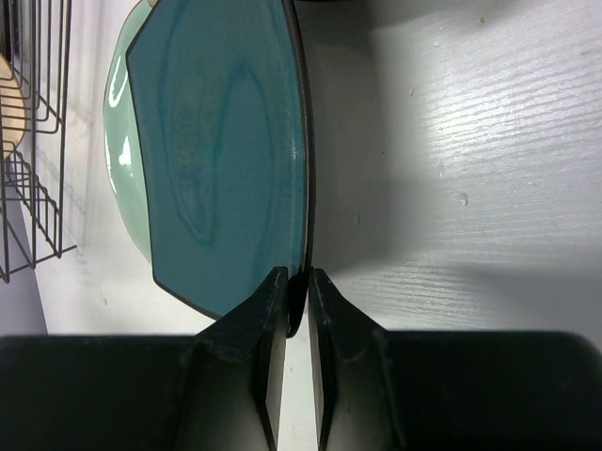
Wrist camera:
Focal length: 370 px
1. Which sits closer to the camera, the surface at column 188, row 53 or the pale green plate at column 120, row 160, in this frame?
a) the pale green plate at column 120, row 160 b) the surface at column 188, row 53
b
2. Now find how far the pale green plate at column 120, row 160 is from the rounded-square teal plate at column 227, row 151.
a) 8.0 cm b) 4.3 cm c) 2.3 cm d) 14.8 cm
d
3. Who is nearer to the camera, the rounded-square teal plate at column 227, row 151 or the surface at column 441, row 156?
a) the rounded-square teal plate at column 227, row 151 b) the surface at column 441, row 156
b
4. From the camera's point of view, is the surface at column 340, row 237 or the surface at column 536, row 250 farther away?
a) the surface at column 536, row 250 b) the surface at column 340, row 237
b
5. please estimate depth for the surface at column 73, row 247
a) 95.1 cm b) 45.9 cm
b
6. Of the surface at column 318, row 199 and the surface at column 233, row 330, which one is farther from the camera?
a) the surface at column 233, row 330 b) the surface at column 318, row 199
b
